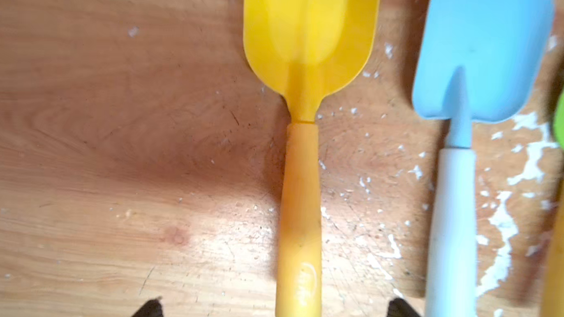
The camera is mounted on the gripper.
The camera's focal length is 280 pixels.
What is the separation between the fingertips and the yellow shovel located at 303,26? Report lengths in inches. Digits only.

5.2

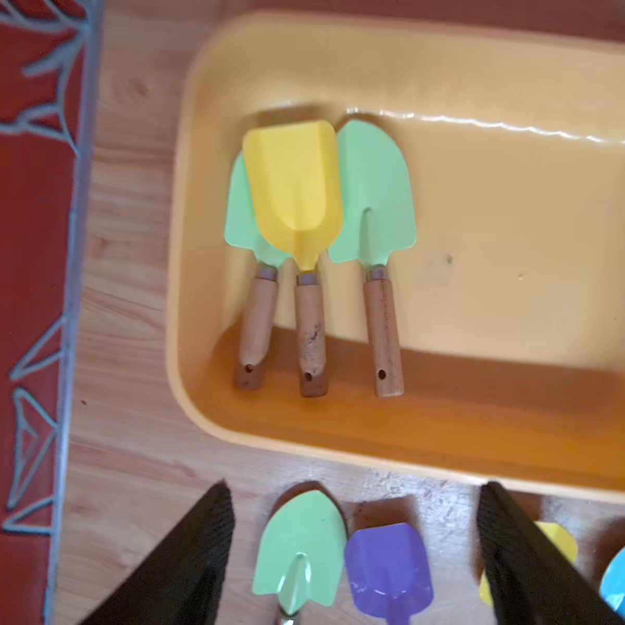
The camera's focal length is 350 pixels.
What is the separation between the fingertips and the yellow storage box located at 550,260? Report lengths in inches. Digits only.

9.6

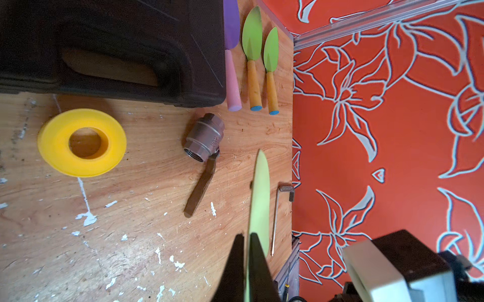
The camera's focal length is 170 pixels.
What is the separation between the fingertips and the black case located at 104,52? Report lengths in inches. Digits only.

8.0

